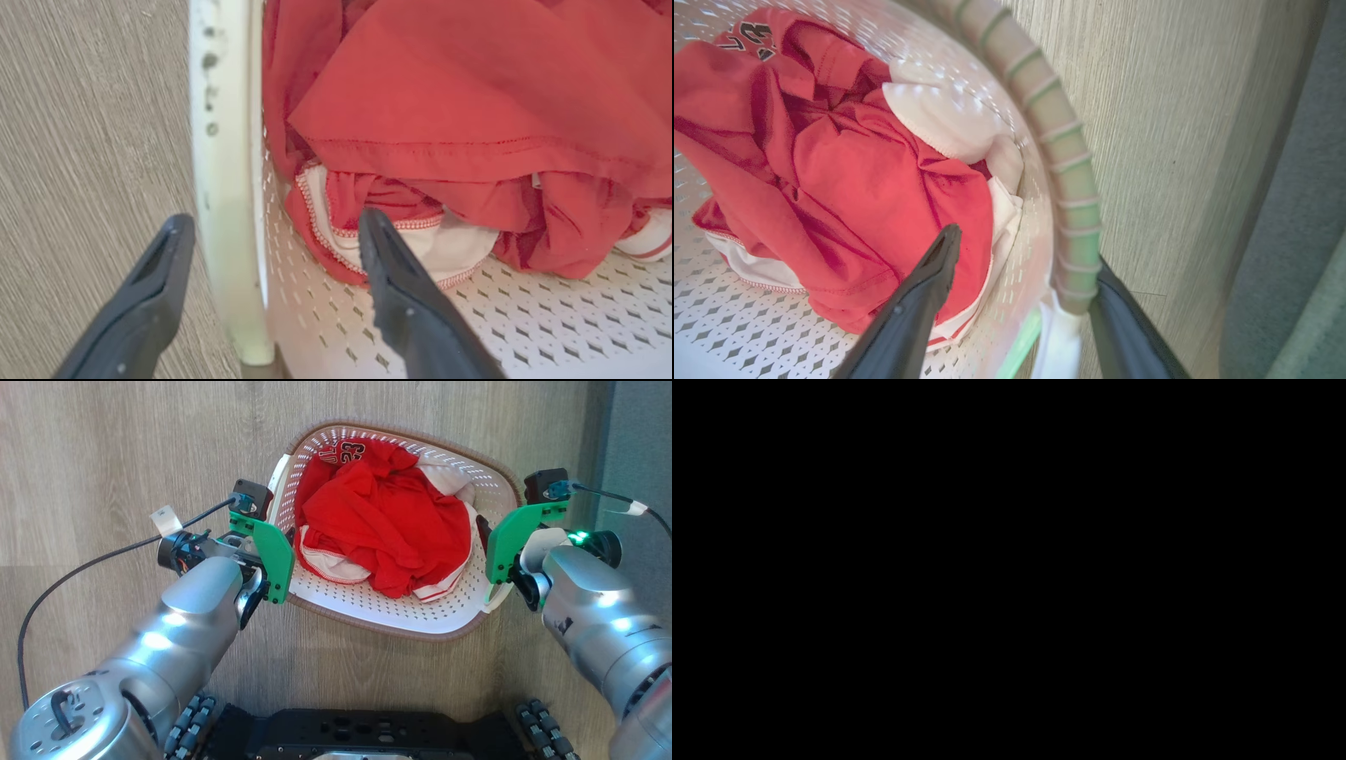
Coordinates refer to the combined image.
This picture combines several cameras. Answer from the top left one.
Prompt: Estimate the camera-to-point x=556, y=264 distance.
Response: about 223 millimeters

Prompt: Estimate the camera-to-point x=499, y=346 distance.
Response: about 185 millimeters

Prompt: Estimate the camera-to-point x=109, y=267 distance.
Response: about 236 millimeters

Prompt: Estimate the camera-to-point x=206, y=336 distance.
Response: about 262 millimeters

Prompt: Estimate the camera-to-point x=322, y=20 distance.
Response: about 179 millimeters

